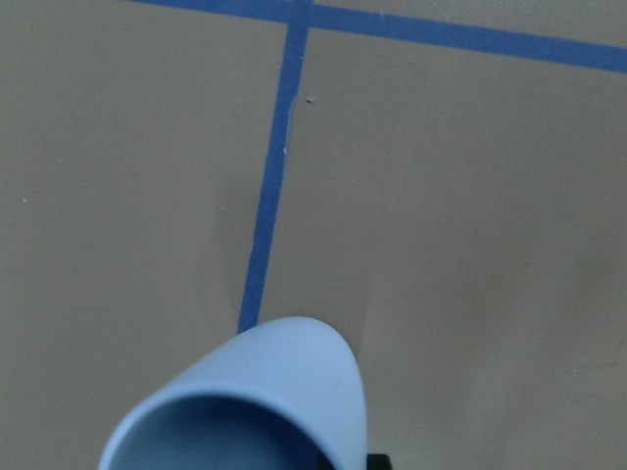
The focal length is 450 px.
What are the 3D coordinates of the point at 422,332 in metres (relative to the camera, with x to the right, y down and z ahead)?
(0.053, 0.048, 0.221)

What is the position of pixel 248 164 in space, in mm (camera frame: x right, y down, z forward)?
(-32, -34, 224)

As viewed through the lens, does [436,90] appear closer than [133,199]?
Yes

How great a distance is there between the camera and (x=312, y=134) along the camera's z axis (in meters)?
0.217

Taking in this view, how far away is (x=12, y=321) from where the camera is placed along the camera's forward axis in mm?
256

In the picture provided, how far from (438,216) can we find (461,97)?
5.5cm

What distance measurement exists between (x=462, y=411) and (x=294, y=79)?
181mm

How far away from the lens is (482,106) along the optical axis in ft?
0.670

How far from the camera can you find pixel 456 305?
217 mm

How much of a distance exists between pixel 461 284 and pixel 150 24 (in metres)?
0.198

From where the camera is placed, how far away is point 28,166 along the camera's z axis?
24.2 cm

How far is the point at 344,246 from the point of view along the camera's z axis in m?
0.221

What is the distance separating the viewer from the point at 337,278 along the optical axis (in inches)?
8.82

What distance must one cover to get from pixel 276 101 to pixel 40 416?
22.4 centimetres

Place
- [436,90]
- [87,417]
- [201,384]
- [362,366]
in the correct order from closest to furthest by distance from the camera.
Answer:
1. [201,384]
2. [436,90]
3. [362,366]
4. [87,417]

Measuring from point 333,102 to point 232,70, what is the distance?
0.170 ft

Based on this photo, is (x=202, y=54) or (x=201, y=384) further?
(x=202, y=54)

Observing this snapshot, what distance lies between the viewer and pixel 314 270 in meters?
0.225

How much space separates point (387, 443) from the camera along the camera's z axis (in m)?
0.230

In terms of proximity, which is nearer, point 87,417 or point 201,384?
point 201,384

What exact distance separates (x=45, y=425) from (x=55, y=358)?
0.042 metres

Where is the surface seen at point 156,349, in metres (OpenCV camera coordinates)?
(-0.085, 0.062, 0.244)

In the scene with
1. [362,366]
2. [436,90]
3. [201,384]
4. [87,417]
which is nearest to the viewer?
[201,384]
